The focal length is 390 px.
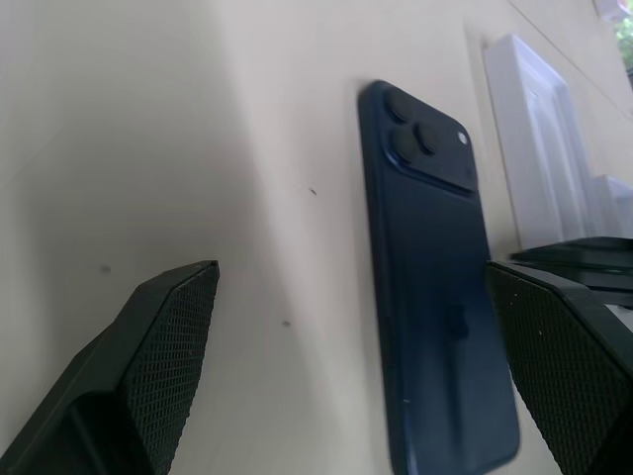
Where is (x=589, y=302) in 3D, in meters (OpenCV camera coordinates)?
(0.050, 0.012, 0.071)

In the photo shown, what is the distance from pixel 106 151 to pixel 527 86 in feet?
0.935

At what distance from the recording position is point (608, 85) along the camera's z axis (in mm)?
470

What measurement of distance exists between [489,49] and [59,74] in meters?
0.258

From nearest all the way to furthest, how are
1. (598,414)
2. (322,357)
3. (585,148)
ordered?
(598,414)
(322,357)
(585,148)

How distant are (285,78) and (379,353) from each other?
10.2cm

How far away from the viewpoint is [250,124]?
0.405 ft

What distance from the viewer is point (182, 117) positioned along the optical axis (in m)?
0.109

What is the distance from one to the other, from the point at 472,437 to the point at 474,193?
109 millimetres

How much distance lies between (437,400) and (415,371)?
1.5 centimetres

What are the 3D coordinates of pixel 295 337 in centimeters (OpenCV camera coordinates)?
(-0.6, 2.9, 11.6)

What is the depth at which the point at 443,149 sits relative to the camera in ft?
0.588

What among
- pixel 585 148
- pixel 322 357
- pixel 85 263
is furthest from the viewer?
pixel 585 148

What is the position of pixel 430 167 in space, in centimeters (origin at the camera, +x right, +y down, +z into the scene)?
(4.9, -3.1, 16.8)

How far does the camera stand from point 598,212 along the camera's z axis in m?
0.301

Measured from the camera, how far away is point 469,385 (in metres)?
0.152

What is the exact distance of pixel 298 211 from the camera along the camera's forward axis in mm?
128

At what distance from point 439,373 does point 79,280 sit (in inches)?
4.71

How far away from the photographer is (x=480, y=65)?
249 millimetres

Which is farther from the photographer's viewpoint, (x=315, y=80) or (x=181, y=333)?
(x=315, y=80)

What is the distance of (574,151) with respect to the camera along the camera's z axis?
299 millimetres

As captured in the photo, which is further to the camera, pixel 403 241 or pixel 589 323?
pixel 403 241

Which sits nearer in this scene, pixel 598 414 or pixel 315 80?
pixel 598 414
